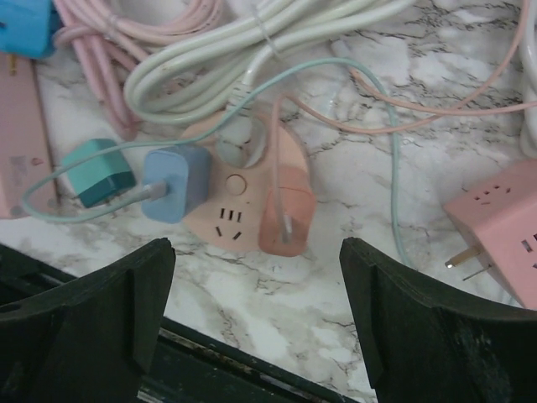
Prompt: Please say which is farther from the gripper's fingertips: the pink socket block at (495, 217) or the teal plug at (105, 176).
Options: the pink socket block | the teal plug
Response: the teal plug

Prompt: To bring the pink socket block at (495, 217) to the blue plug at (28, 21), is the motion to the right or to the left in the image?
Options: right | left
Response: left

